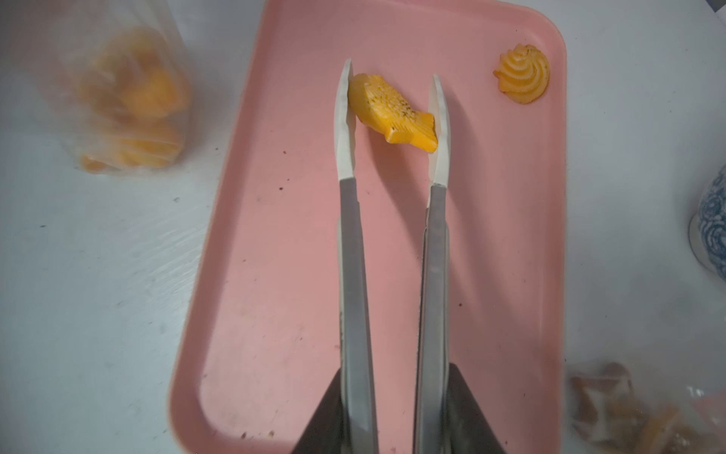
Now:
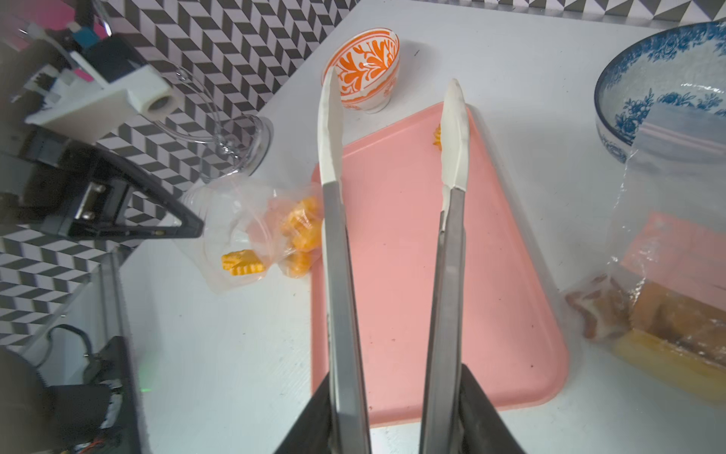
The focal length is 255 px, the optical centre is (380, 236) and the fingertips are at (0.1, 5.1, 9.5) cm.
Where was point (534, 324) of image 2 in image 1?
[527, 392]
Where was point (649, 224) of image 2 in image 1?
out of view
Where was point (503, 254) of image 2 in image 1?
[526, 290]
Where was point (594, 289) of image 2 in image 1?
[602, 378]
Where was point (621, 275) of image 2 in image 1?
[648, 387]
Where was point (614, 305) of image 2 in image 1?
[628, 418]
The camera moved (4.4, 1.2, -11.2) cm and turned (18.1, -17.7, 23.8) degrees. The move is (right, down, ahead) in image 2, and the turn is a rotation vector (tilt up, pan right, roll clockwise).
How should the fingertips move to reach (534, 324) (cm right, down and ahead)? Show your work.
In image 1: (527, 392)
Lens distortion: small
Corrected for the turn = (527, 392) rotated by (-18.1, 17.7, -23.8) degrees = (870, 472)
Parallax in x = 870 - 534 = 336 px
Pixels from centre = 870 - 380 = 490 px
Depth = (focal length * move right - pixels from centre * move ahead) / parallax = (255 * 4.4 - 490 * (-11.2)) / 336 = (1122 - (-5488)) / 336 = 6610 / 336 = 19.7 cm
Right of the camera: about 11.8 cm
Down from the camera: about 6.3 cm
Offset = (right, down, depth) - fingertips = (11.8, 6.3, 19.7) - (0.1, 5.1, 9.5) = (11.7, 1.2, 10.2) cm
Between the fingers? no
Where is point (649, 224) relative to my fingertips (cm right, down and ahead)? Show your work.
In image 1: out of view, so can't triangulate
Estimated depth: about 16.2 cm
Right of the camera = (x - centre x) * depth / focal length = (649 - 380) * 16.2 / 255 = 17.1 cm
Down from the camera = (y - centre y) * depth / focal length = (224 - 236) * 16.2 / 255 = -0.8 cm
Offset = (right, down, depth) - fingertips = (17.1, -0.8, 16.2) - (0.1, 5.1, 9.5) = (17.0, -5.9, 6.7) cm
Between the fingers? no
